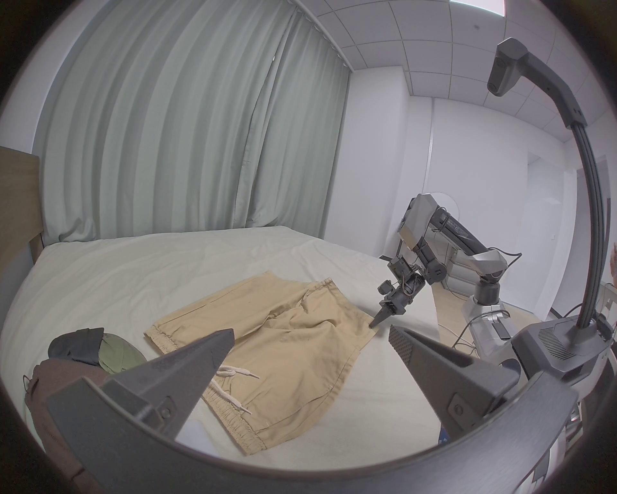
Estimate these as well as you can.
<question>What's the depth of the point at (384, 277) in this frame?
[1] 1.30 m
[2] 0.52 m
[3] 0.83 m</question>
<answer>3</answer>
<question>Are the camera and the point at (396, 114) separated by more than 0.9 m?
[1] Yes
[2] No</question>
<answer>1</answer>
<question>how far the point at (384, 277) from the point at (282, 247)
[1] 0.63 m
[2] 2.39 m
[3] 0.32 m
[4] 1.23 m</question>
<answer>1</answer>
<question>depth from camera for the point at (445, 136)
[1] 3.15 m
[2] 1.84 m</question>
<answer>2</answer>
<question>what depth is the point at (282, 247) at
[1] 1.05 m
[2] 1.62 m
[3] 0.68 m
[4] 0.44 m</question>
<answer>1</answer>
